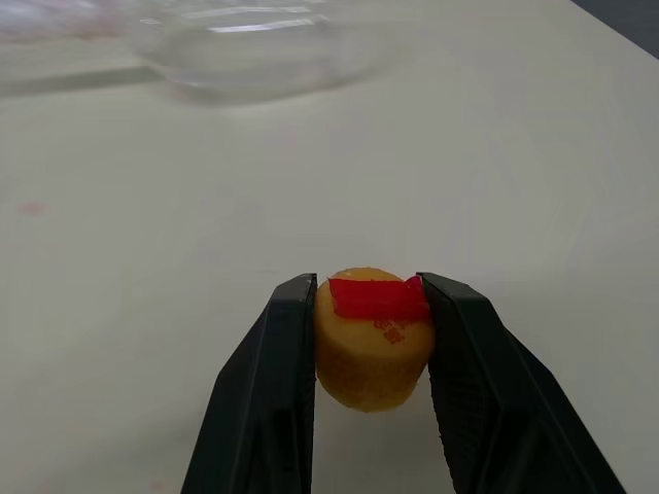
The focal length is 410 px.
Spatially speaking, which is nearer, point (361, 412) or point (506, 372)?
point (506, 372)

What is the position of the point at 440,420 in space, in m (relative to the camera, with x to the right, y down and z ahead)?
(0.023, 0.035, 0.081)

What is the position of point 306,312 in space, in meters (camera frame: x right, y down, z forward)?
(-0.003, 0.012, 0.074)

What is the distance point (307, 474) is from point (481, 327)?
0.04 meters

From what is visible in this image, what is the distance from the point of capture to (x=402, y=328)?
0.08 metres

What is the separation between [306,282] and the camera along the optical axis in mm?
87

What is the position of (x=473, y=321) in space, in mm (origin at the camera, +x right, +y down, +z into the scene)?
(26, 13, 71)

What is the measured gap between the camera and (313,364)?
0.253 ft

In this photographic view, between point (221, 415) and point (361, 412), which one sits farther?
point (361, 412)

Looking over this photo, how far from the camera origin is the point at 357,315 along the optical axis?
0.08m

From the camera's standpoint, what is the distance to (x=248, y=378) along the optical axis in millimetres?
64

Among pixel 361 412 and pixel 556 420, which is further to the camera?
pixel 361 412

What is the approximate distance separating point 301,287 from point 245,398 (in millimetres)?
28

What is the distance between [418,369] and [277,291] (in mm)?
32

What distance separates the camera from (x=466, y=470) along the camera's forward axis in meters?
0.07

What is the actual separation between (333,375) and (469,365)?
0.03 metres

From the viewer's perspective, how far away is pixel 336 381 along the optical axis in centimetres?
8.2

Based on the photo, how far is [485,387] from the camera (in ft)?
0.20

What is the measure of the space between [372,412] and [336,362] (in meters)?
0.02

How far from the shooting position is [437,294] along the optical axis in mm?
81
